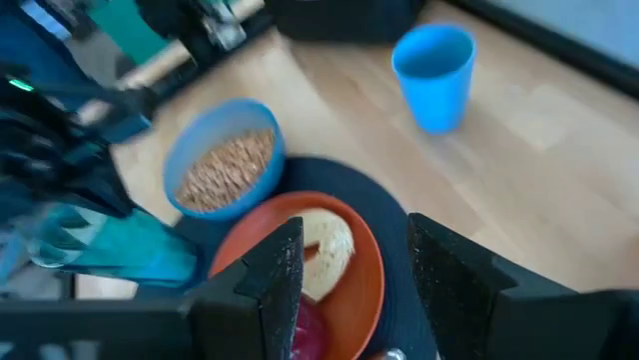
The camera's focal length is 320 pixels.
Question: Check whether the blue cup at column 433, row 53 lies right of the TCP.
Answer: yes

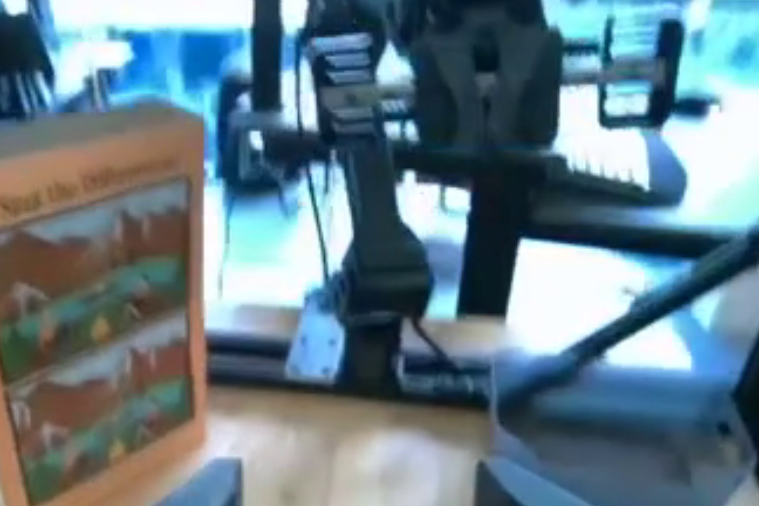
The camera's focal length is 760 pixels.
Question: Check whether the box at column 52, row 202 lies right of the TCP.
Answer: no

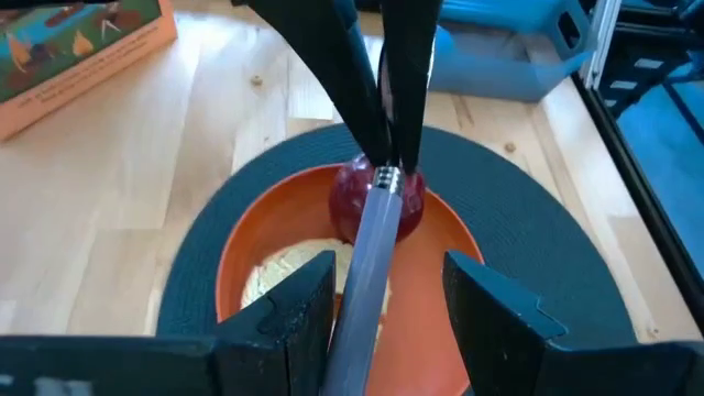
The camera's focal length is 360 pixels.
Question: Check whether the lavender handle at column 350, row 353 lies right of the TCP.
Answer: no

